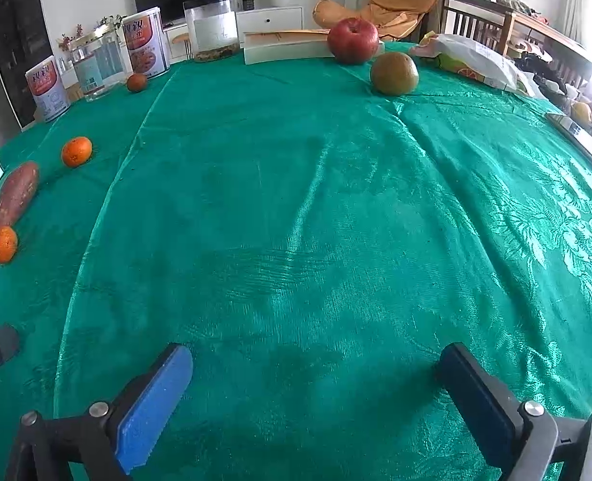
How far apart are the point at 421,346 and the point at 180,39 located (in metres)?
2.715

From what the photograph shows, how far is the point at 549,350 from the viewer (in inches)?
3.69

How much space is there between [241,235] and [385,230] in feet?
0.245

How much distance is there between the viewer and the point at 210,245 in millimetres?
148

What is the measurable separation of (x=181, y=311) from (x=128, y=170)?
0.145 m

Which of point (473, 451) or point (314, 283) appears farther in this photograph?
point (314, 283)

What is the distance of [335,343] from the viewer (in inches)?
4.37

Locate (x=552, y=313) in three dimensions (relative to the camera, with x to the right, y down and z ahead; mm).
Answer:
(133, 36, 105)

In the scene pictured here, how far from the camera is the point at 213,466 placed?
0.081 m

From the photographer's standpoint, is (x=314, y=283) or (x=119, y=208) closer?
(x=314, y=283)

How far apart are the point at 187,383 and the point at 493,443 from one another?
0.110m

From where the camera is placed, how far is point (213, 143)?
213mm

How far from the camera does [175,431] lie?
9.0cm

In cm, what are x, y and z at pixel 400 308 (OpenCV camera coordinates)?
(4.5, 2.9, 11.8)

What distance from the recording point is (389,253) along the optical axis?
13.8 cm

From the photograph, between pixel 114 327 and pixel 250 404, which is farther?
pixel 114 327

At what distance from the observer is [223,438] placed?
3.48 inches

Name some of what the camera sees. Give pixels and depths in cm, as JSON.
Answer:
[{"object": "green tablecloth", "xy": [310, 219], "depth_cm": 15.5}]
